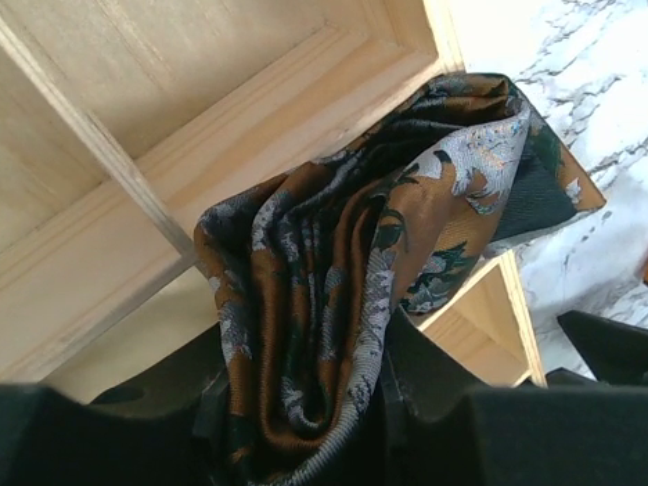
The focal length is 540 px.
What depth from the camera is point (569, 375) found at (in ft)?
1.15

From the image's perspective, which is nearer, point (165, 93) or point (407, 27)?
point (407, 27)

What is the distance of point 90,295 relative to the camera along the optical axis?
0.12m

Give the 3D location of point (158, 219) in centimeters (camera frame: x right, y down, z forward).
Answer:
(-3.4, -0.5, 11.3)

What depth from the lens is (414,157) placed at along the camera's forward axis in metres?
0.11

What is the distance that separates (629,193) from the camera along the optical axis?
0.31 metres

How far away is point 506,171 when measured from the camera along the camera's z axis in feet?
0.37

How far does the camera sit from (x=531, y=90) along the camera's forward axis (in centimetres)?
23.0

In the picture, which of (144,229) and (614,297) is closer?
(144,229)

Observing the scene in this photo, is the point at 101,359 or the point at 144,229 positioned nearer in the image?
the point at 144,229

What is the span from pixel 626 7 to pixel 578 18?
0.03m

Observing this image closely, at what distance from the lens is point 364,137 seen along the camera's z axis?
0.380 ft

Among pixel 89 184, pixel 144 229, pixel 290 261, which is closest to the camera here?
pixel 290 261

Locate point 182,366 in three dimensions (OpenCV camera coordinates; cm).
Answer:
(-2.3, 2.0, 8.9)

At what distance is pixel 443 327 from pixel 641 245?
20.5 centimetres

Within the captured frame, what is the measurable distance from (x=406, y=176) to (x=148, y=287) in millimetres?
57

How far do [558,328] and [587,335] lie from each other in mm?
18

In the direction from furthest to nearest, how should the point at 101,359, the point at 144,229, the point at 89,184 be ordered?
the point at 101,359 > the point at 89,184 > the point at 144,229

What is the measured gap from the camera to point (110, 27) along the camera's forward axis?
0.14 metres

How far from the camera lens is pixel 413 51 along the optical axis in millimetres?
130

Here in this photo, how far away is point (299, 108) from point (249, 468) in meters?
0.09

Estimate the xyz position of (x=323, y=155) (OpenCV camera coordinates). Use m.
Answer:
(0.000, -0.019, 0.115)
